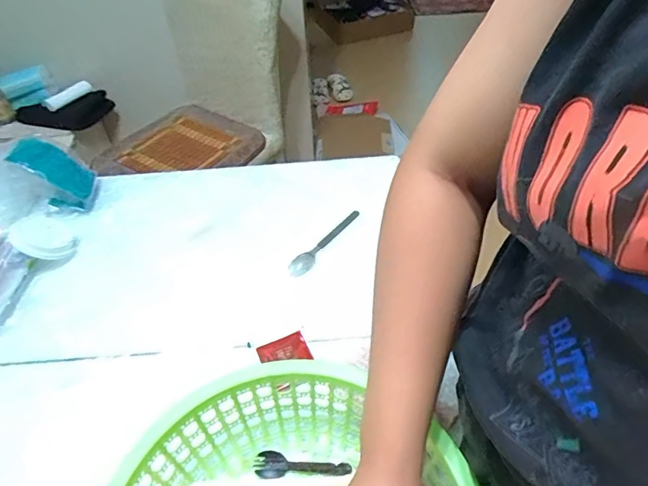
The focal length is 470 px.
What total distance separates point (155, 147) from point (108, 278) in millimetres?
731

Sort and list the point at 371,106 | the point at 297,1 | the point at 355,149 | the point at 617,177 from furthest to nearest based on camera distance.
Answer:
the point at 371,106
the point at 355,149
the point at 297,1
the point at 617,177

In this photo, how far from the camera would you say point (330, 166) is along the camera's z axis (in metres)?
0.844

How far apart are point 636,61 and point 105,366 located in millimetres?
636

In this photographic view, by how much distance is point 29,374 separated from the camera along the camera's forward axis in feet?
1.992

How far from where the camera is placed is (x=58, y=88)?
147.0 centimetres

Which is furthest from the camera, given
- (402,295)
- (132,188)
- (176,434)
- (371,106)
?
(371,106)

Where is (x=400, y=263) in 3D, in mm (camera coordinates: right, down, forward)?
(57, 16, 350)

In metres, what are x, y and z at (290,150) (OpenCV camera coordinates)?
(-0.140, -0.386, 1.954)

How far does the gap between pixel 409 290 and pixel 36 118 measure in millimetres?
1517

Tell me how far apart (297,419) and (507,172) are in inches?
14.76

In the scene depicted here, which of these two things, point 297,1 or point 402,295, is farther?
point 297,1

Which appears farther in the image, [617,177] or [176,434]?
[176,434]

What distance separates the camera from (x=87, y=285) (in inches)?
28.87

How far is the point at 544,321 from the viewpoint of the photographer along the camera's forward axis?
0.919 ft

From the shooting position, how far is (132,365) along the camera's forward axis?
616mm

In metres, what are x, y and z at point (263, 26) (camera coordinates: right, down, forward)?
(-0.160, -0.575, 1.244)

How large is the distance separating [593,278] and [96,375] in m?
0.602

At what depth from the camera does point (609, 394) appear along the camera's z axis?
223 mm

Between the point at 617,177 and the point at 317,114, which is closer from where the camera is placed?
the point at 617,177

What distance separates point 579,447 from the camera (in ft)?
0.839

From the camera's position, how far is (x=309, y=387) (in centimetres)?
48.4

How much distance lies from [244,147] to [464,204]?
1.137m
